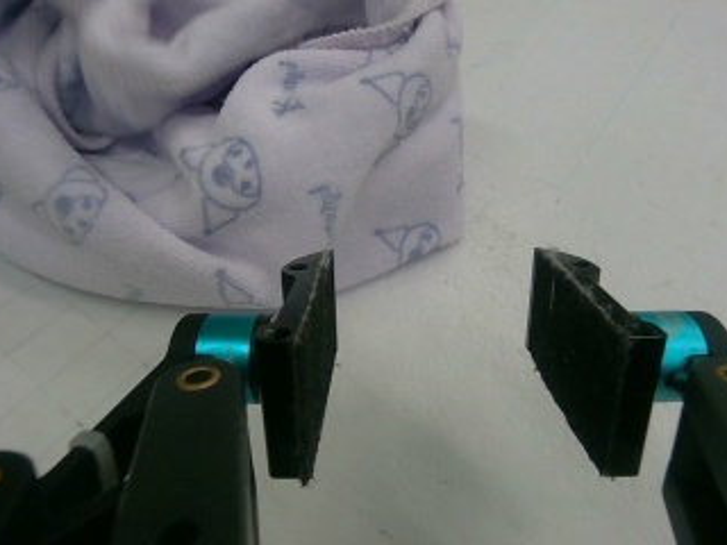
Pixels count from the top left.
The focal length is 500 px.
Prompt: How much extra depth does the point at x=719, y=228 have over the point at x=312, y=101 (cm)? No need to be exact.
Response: roughly 4 centimetres

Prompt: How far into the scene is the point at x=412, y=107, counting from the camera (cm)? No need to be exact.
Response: roughly 15 centimetres

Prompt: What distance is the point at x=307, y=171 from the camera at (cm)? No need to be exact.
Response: roughly 15 centimetres

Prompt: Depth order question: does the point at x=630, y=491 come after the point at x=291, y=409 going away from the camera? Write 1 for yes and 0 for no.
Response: 1

